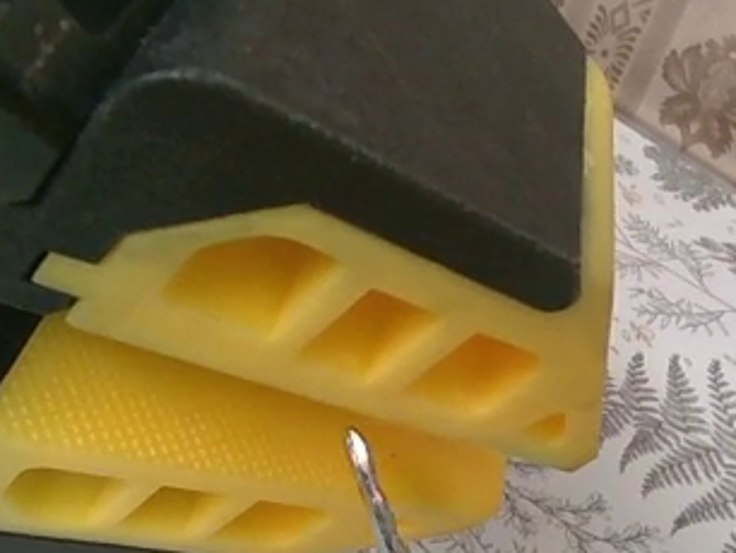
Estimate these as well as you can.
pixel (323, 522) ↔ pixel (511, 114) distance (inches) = 2
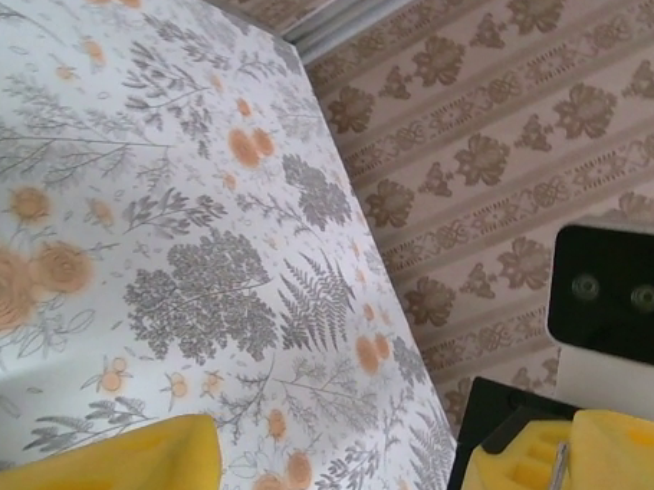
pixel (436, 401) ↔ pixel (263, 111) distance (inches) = 15
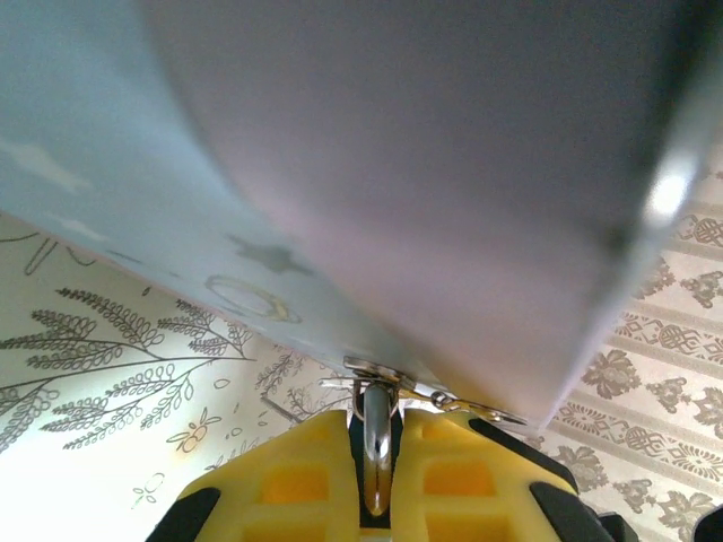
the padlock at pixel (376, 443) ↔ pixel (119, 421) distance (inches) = 3
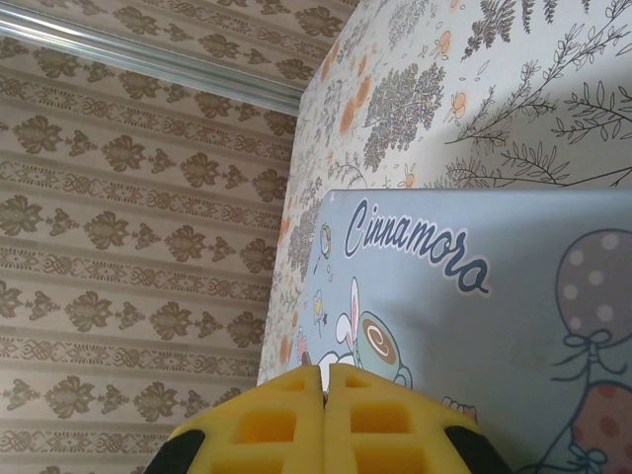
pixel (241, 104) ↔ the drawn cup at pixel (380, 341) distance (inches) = 29
